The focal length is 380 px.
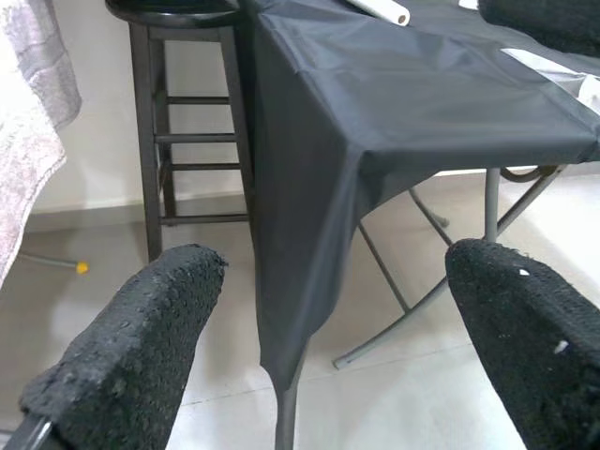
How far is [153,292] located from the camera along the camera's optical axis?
7.1 cm

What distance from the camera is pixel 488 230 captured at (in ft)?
2.259

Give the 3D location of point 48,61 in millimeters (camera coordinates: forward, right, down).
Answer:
(571, -386, -248)

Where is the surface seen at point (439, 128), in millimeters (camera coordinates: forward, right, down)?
(285, 100, -73)

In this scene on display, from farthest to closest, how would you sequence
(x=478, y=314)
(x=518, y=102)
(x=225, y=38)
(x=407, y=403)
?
1. (x=407, y=403)
2. (x=225, y=38)
3. (x=518, y=102)
4. (x=478, y=314)

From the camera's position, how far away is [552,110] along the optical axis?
0.334 meters

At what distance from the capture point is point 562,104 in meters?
0.345

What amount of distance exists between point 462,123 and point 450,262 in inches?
8.97

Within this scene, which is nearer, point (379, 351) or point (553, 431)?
point (553, 431)

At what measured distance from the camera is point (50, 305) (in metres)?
0.959

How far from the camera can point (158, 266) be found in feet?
0.272

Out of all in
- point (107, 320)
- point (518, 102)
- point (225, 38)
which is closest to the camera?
point (107, 320)

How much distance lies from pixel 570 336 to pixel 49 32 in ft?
2.315

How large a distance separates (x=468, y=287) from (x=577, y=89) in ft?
1.291

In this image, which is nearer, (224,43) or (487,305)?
(487,305)

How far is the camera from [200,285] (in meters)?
0.089

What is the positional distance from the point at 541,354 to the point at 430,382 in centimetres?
88.4

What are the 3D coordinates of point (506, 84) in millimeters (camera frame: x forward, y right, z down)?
(372, 197, -138)

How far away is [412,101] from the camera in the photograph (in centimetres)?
32.1

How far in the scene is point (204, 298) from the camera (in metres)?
0.093

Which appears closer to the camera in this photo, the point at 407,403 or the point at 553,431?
the point at 553,431

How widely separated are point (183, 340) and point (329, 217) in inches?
9.33

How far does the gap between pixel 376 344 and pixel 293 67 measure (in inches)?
26.65
